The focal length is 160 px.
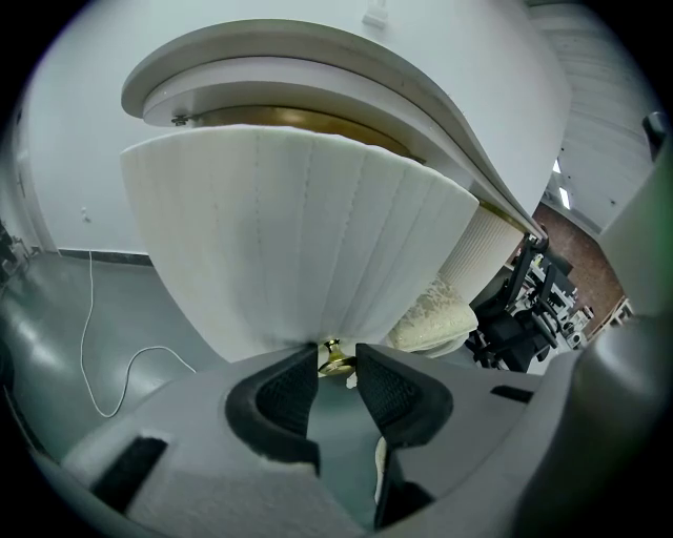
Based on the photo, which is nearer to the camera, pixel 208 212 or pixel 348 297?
pixel 208 212

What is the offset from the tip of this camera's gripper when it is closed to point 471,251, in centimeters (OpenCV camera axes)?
(50.4, -11.1, 37.7)

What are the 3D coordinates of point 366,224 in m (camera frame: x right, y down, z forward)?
(0.016, -0.022, 0.081)

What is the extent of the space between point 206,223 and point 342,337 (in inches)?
4.62

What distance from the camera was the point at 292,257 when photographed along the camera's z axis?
84 mm

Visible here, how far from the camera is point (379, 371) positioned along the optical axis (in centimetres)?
8.3

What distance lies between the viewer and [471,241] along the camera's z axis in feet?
1.57

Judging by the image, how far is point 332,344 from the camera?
0.11m

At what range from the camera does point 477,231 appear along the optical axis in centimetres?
45.0

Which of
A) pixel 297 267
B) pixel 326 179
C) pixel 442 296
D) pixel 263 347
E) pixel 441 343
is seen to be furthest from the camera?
pixel 442 296

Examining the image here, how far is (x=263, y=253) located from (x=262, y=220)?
0.73 inches

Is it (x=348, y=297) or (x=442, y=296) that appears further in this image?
(x=442, y=296)

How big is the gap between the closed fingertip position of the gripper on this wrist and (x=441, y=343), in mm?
416

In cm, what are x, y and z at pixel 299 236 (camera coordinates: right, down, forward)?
(-1.8, -1.5, 7.9)

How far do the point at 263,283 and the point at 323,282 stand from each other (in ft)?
0.12

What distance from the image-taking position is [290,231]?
7.7 cm

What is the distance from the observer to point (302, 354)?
0.09m

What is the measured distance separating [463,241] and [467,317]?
300 mm

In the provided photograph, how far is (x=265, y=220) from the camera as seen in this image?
0.07 m

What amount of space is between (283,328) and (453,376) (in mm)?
103

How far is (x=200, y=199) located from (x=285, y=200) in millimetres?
49

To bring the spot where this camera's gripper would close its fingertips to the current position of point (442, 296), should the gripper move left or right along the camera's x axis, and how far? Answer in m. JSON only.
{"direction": "right", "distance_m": 0.326}

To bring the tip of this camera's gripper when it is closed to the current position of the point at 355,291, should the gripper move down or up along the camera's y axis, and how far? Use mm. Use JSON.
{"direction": "up", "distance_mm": 37}

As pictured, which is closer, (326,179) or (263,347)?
(326,179)

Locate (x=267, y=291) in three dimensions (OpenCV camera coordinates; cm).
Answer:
(-4.2, 1.5, 9.4)

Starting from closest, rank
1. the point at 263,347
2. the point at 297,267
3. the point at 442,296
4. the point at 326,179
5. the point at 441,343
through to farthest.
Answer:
1. the point at 326,179
2. the point at 297,267
3. the point at 263,347
4. the point at 441,343
5. the point at 442,296

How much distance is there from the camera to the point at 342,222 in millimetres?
78
